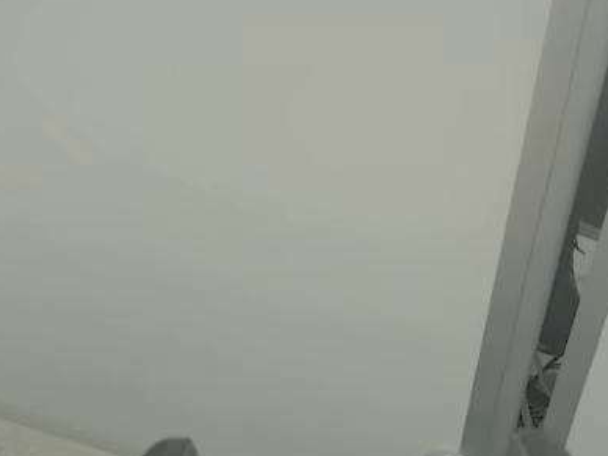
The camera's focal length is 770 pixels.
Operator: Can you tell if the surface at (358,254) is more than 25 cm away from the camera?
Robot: Yes.
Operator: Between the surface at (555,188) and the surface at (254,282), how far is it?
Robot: Around 20.8 cm, point to point.
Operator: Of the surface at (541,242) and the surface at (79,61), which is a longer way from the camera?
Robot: My answer is the surface at (79,61).
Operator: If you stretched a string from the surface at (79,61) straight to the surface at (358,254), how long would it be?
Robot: About 22.4 cm, straight-line.
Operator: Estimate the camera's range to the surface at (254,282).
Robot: That's 53.7 cm.
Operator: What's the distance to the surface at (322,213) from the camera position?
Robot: I'd estimate 50.3 cm.
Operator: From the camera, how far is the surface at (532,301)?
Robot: Estimated at 46.8 cm.
